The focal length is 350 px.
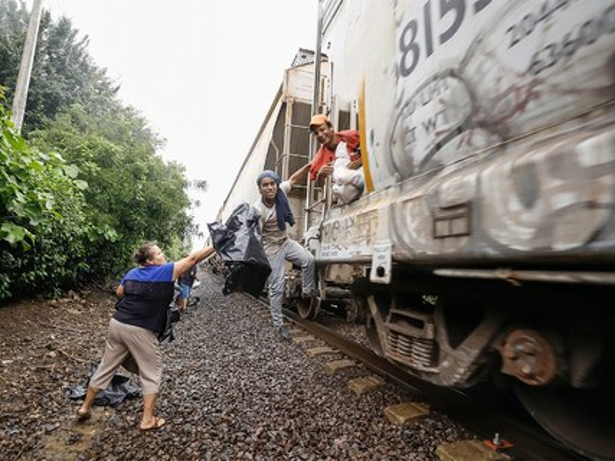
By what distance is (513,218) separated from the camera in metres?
1.28

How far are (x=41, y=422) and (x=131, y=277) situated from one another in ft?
4.06

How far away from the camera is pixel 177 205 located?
401 inches

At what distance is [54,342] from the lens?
414cm

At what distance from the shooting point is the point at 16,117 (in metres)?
6.63

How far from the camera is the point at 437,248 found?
1.63 meters

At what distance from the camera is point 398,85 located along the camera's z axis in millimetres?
2152

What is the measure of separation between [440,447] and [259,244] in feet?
6.38

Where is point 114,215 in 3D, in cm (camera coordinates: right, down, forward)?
(-464, -36, 799)

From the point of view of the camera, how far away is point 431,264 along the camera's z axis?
5.74ft

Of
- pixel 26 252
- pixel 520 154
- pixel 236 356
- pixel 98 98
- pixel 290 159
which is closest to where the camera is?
pixel 520 154

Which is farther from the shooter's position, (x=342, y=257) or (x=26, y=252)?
(x=26, y=252)

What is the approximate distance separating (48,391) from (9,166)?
2263mm

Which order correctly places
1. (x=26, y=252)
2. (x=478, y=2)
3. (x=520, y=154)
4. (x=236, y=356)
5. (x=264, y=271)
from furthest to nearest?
1. (x=26, y=252)
2. (x=236, y=356)
3. (x=264, y=271)
4. (x=478, y=2)
5. (x=520, y=154)

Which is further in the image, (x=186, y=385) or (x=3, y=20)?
(x=3, y=20)

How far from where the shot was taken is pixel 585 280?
1.09 m

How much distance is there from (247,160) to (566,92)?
12469mm

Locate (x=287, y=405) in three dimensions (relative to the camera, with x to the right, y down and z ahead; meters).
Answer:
(-0.17, 1.40, 2.77)

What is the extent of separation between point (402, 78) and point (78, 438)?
318 centimetres

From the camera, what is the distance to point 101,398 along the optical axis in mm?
2844

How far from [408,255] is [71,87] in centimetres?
2195

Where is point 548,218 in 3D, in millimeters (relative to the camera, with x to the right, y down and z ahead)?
(760, -39, 1164)

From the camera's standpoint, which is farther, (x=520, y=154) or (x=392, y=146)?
(x=392, y=146)
